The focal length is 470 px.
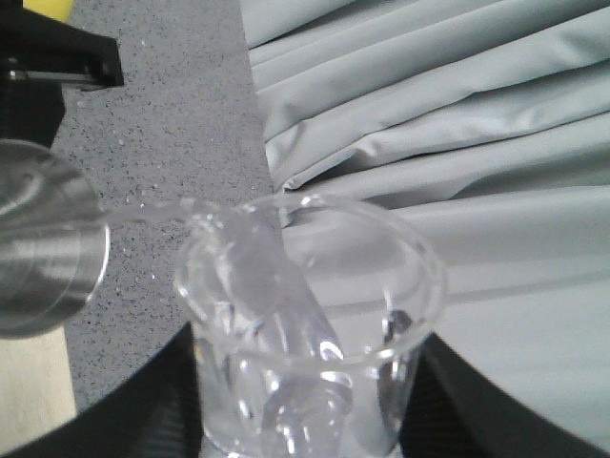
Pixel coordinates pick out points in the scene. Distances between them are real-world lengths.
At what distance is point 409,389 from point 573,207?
0.419 m

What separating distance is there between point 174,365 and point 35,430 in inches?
8.70

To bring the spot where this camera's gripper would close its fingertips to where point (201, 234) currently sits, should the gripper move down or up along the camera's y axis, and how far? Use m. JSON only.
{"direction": "up", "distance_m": 0.027}

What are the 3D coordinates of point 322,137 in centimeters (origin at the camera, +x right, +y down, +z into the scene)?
(1.6, -9.5, 54.7)

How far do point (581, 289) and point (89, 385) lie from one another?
1.568ft

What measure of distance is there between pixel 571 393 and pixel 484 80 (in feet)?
1.067

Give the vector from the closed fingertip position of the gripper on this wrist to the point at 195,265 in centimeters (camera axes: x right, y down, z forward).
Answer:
(-3.2, -1.9, 1.3)

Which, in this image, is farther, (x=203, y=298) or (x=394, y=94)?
(x=394, y=94)

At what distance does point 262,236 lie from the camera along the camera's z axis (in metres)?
0.150

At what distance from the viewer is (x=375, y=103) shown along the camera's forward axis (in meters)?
0.519

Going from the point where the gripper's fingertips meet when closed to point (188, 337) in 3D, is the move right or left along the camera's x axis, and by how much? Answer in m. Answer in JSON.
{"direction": "left", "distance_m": 0.026}

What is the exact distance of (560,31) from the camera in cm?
43.7

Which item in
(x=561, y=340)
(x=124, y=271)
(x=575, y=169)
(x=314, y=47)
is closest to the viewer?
(x=124, y=271)

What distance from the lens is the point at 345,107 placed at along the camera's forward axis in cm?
54.8

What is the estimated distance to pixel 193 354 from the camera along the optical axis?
9.3cm

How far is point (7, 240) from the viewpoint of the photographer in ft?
0.347

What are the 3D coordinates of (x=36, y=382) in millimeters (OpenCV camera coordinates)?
(-148, 89, 256)

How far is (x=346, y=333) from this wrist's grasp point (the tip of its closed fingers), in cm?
1.6

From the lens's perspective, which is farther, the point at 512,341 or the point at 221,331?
the point at 512,341

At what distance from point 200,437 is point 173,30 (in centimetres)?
43.4

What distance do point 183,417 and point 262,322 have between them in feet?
0.111

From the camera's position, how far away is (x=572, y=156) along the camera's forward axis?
445mm

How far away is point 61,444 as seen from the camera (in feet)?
0.211

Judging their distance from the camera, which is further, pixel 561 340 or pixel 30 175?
pixel 561 340

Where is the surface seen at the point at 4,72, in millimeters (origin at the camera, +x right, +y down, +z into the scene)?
(-79, -38, 122)

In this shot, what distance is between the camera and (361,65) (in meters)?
0.519

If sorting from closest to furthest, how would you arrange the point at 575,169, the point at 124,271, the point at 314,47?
1. the point at 124,271
2. the point at 575,169
3. the point at 314,47
